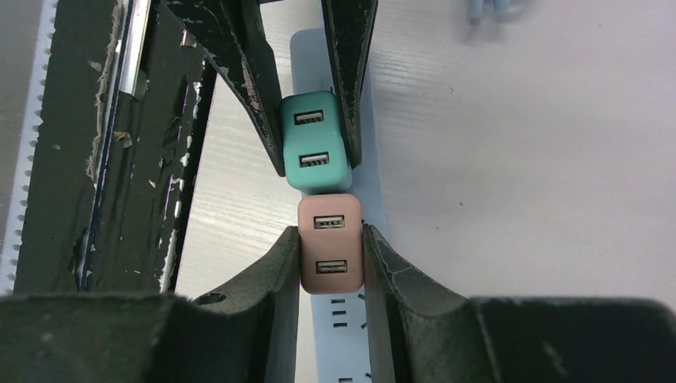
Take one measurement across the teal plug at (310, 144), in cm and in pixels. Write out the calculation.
Physical size ≈ 2.5 cm
Opposite edges: (283, 148), (342, 140)
Size in pixels = √((342 - 283)² + (148 - 140)²) = 60 px
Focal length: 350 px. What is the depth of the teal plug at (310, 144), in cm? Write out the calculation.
Depth = focal length × physical size / size in pixels = 350 × 2.5 / 60 = 14.6 cm
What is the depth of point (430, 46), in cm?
21.1
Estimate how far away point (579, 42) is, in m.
0.201
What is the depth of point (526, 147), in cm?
20.6
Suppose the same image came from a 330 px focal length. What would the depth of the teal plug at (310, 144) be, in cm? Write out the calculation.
Depth = focal length × physical size / size in pixels = 330 × 2.5 / 60 = 13.8 cm
